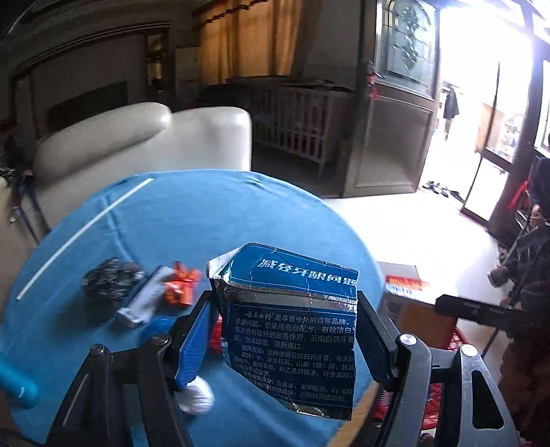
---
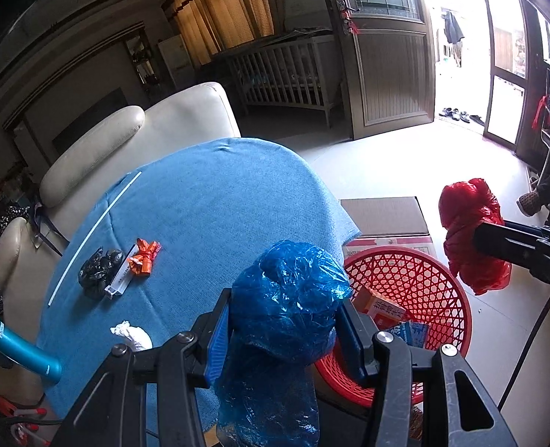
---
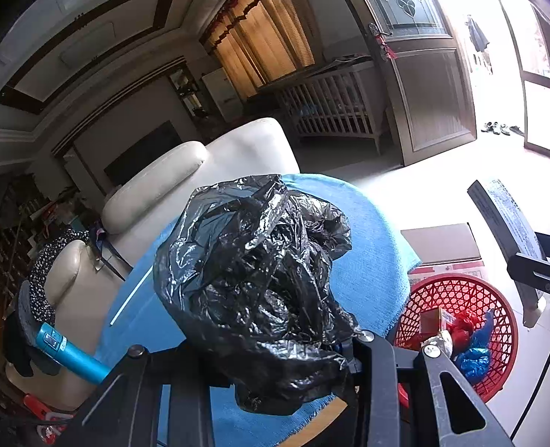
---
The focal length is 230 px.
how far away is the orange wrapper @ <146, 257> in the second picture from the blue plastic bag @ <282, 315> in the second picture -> About 360 millimeters.
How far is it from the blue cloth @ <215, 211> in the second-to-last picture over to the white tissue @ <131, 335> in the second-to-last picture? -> About 271 millimeters.
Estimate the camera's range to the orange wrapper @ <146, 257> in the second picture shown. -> About 364 millimeters.
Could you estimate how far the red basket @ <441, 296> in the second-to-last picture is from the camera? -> About 282 millimeters.
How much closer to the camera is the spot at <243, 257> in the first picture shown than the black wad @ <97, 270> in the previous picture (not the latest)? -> 221 millimeters.
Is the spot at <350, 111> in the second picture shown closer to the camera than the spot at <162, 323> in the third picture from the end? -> No.
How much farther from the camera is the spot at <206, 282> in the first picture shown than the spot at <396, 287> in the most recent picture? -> 58 millimeters.
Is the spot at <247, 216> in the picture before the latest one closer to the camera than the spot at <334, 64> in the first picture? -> Yes.
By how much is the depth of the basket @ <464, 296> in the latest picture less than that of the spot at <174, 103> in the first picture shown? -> 3401 millimeters.
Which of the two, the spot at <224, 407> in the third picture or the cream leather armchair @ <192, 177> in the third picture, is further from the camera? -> The cream leather armchair @ <192, 177> in the third picture.
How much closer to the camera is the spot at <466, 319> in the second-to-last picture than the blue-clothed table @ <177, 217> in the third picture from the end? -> 284 millimeters.
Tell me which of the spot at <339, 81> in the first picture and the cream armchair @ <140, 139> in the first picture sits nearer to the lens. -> The cream armchair @ <140, 139> in the first picture.
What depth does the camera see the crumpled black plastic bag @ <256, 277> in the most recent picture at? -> About 75 millimeters.
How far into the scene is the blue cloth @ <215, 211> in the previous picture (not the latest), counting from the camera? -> About 429 millimeters.
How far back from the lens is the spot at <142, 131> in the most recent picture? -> About 3628 millimeters.
